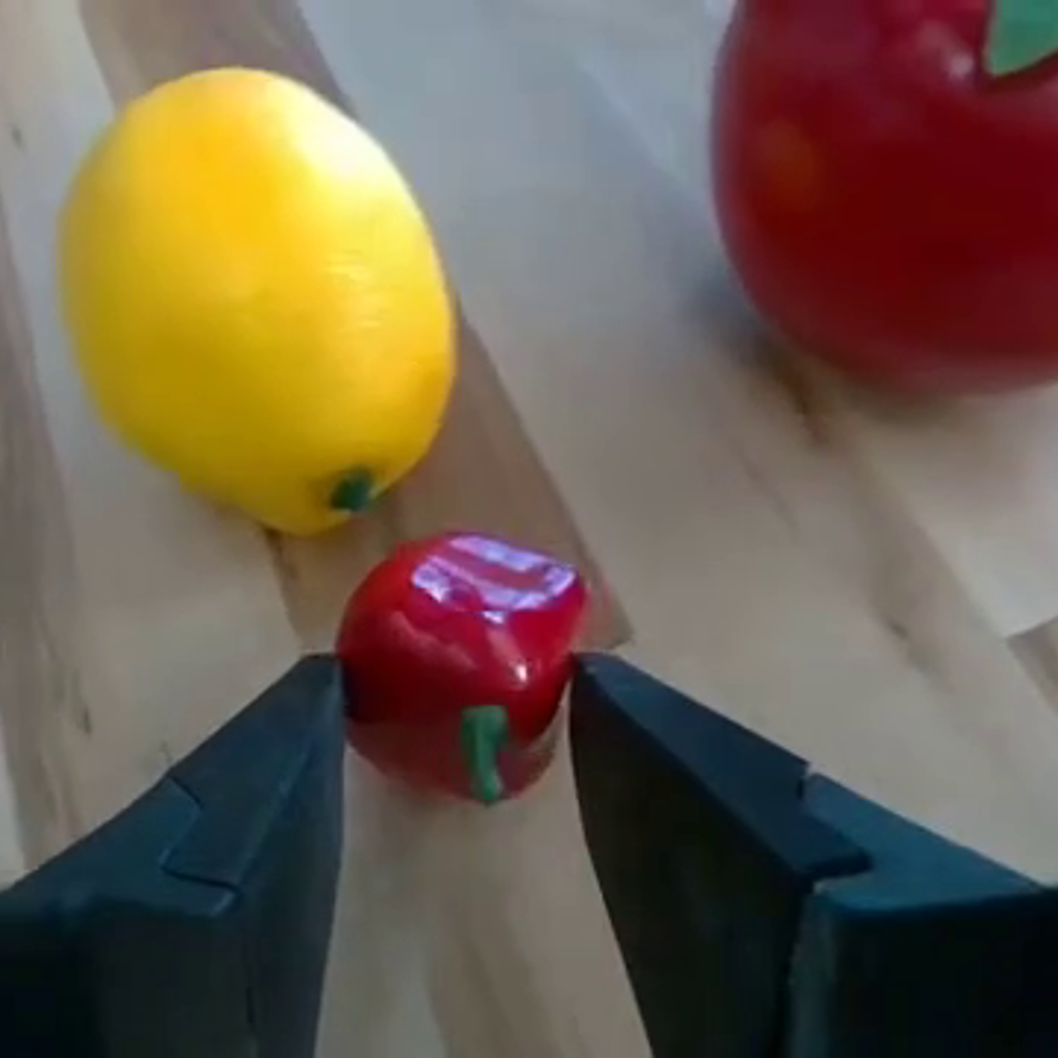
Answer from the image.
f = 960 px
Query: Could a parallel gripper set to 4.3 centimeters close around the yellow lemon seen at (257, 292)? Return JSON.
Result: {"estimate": false}
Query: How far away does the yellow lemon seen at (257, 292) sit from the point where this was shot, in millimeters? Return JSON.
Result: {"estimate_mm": 114}
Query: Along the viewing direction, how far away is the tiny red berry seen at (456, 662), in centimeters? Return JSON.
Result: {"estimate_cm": 10.5}
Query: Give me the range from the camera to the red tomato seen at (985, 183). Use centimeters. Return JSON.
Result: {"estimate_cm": 10.1}
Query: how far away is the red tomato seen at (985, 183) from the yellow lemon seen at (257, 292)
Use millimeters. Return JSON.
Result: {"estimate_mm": 81}
